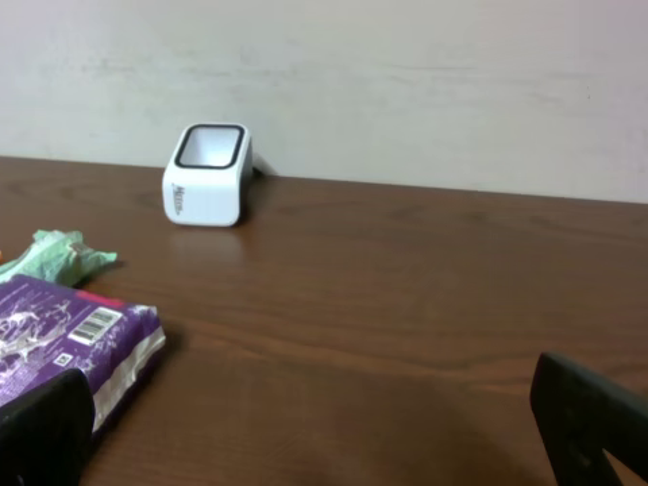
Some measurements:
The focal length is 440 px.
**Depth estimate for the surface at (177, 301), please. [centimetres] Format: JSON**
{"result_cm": 38.1}

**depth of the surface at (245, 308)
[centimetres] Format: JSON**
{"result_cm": 37.6}

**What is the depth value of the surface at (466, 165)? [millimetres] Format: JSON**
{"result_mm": 577}

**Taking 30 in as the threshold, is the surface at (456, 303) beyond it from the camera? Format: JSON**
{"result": false}

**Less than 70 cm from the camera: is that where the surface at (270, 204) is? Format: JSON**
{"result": true}

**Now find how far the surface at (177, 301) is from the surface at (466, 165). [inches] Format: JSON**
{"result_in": 15.7}

